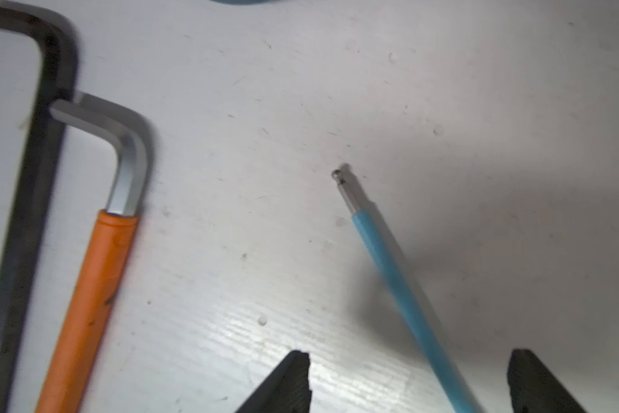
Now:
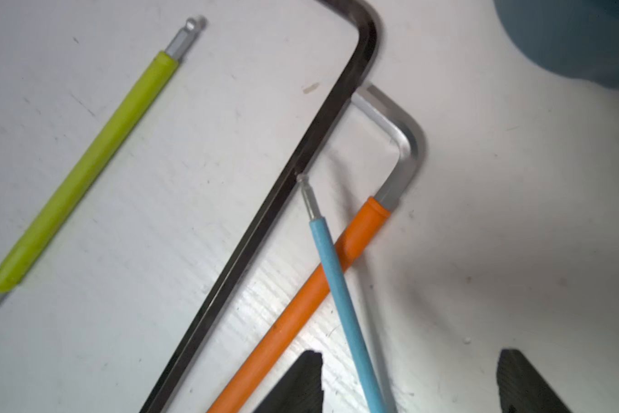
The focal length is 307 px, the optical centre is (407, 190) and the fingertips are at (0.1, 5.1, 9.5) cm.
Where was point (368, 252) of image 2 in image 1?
[133, 267]
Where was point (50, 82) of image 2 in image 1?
out of view
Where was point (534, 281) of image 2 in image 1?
[309, 232]
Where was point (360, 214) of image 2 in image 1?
[95, 234]
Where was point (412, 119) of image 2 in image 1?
[133, 112]
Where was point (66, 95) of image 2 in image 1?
out of view
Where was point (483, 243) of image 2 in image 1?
[245, 212]
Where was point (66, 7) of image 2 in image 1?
out of view
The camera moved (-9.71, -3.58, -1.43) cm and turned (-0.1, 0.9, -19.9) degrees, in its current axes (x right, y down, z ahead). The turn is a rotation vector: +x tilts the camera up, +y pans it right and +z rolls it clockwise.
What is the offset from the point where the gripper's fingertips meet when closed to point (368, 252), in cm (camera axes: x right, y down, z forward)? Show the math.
In image 1: (133, 267)
Lens distortion: small
With the camera's turn undone = (133, 267) rotated by (0.1, -0.9, 19.9) degrees = (114, 167)
Parallax in x = 114 - 368 = -254 px
Pixels from centre = 114 - 407 = -293 px
Depth = (focal length * move right - pixels from centre * move ahead) / parallax = (307 * (-9.71) - (-293) * (-1.43)) / (-254) = (-2980.97 - 418.99) / (-254) = -3399.96 / (-254) = 13.4 cm
Right of the camera ≈ -1.7 cm
Down from the camera ≈ 2.5 cm
From the fingertips = (right, down, depth) - fingertips = (-1.7, 2.5, 13.4) - (0.1, 5.1, 9.5) = (-1.8, -2.6, 3.9) cm
Between the fingers? no
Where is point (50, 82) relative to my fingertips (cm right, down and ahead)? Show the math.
In image 1: out of view, so can't triangulate
Depth ≈ 13.8 cm
Right of the camera ≈ -16.1 cm
Down from the camera ≈ -4.5 cm
From the fingertips = (right, down, depth) - fingertips = (-16.1, -4.5, 13.8) - (0.1, 5.1, 9.5) = (-16.2, -9.6, 4.3) cm
Between the fingers? no
